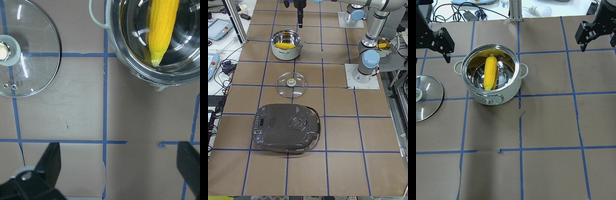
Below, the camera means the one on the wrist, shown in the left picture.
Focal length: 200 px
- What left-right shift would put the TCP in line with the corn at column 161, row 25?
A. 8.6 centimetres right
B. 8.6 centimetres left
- A
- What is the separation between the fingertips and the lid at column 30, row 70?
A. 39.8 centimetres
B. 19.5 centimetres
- A
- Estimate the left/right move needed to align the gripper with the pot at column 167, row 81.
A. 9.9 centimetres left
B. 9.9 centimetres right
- B
